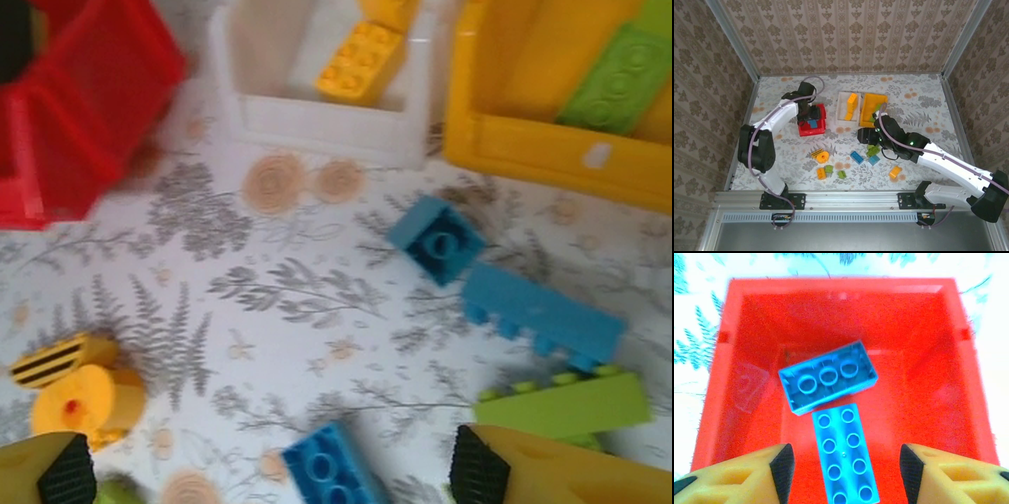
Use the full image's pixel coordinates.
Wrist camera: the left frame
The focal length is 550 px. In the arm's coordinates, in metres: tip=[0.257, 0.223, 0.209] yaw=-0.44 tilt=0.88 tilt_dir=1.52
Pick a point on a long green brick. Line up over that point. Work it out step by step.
Long green brick: pixel (564, 404)
Going straight down, the gripper lands at: (444, 449)
Offset right in the image ≈ 0.054 m
Offset up in the image ≈ 0.015 m
Image right, in the arm's axes = (cos(yaw), sin(yaw)) = (cos(-0.44), sin(-0.44)) = (0.905, -0.426)
Image up, in the arm's axes = (-sin(yaw), cos(yaw)) = (0.426, 0.905)
Move = offset right × image right + offset up × image up = 0.054 × (0.905, -0.426) + 0.015 × (0.426, 0.905) = (0.055, -0.009) m
Goal = tip + move = (0.257, 0.223) + (0.055, -0.009) = (0.312, 0.214) m
Length of the move = √(0.055² + (-0.009)²) = 0.056 m
Lined up before the move (within 0.02 m)? 0.056 ≥ 0.02, so no
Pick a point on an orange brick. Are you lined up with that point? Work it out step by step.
Orange brick: pixel (362, 55)
Going straight down, the gripper lands at: (444, 449)
Offset right in the image ≈ -0.014 m
Offset up in the image ≈ 0.212 m
Image right, in the arm's axes = (cos(yaw), sin(yaw)) = (cos(-0.44), sin(-0.44)) = (0.905, -0.426)
Image up, in the arm's axes = (-sin(yaw), cos(yaw)) = (0.426, 0.905)
Move = offset right × image right + offset up × image up = -0.014 × (0.905, -0.426) + 0.212 × (0.426, 0.905) = (0.078, 0.198) m
Goal = tip + move = (0.257, 0.223) + (0.078, 0.198) = (0.335, 0.421) m
Length of the move = √(0.078² + 0.198²) = 0.213 m
Lined up (within 0.02 m)? 0.213 ≥ 0.02, so no
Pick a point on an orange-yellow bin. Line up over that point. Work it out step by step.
Orange-yellow bin: pixel (558, 163)
Going straight down, the gripper lands at: (444, 449)
Offset right in the image ≈ 0.070 m
Offset up in the image ≈ 0.117 m
Image right, in the arm's axes = (cos(yaw), sin(yaw)) = (cos(-0.44), sin(-0.44)) = (0.905, -0.426)
Image up, in the arm's axes = (-sin(yaw), cos(yaw)) = (0.426, 0.905)
Move = offset right × image right + offset up × image up = 0.070 × (0.905, -0.426) + 0.117 × (0.426, 0.905) = (0.113, 0.076) m
Goal = tip + move = (0.257, 0.223) + (0.113, 0.076) = (0.370, 0.299) m
Length of the move = √(0.113² + 0.076²) = 0.136 m
Lined up before the move (within 0.02 m)? 0.136 ≥ 0.02, so no
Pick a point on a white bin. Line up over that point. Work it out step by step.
White bin: pixel (327, 126)
Going straight down, the gripper lands at: (444, 449)
Offset right in the image ≈ -0.033 m
Offset up in the image ≈ 0.161 m
Image right, in the arm's axes = (cos(yaw), sin(yaw)) = (cos(-0.44), sin(-0.44)) = (0.905, -0.426)
Image up, in the arm's axes = (-sin(yaw), cos(yaw)) = (0.426, 0.905)
Move = offset right × image right + offset up × image up = -0.033 × (0.905, -0.426) + 0.161 × (0.426, 0.905) = (0.039, 0.160) m
Goal = tip + move = (0.257, 0.223) + (0.039, 0.160) = (0.296, 0.383) m
Length of the move = √(0.039² + 0.160²) = 0.165 m
Lined up before the move (within 0.02 m)? 0.165 ≥ 0.02, so no
